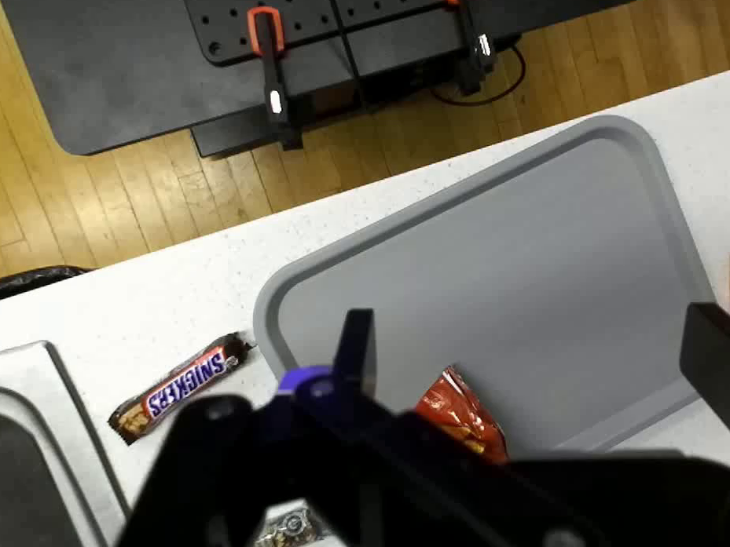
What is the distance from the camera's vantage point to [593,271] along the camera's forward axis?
544 mm

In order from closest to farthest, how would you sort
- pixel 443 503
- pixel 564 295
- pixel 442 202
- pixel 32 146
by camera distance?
pixel 443 503 → pixel 442 202 → pixel 564 295 → pixel 32 146

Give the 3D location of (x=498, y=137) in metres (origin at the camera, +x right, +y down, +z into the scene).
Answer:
(0.337, -0.343, 1.415)

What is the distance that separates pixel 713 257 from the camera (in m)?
0.549

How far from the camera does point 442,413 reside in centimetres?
53.0

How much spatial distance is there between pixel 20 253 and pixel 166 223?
1.059ft

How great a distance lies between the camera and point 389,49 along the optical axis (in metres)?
0.544

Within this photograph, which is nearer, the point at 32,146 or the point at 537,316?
the point at 537,316

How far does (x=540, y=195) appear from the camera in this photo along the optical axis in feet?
1.744

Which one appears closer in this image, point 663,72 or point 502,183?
point 502,183

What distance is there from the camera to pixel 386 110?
1.383m

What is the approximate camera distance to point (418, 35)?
1.786 ft

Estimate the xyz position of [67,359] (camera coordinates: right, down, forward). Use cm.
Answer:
(-25.7, 7.5, 52.9)

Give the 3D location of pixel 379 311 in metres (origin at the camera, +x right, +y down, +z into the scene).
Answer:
(0.014, 0.035, 0.537)

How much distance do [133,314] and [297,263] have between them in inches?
5.93

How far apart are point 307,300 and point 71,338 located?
0.204 metres

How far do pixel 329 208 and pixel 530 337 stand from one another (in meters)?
0.230

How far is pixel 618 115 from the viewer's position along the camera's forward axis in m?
0.512

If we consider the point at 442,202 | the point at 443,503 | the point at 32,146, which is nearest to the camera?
the point at 443,503

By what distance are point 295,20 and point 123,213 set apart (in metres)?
0.995

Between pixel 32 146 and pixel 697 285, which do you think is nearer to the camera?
pixel 697 285

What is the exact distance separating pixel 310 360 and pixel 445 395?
129 mm

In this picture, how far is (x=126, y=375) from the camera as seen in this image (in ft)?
1.750
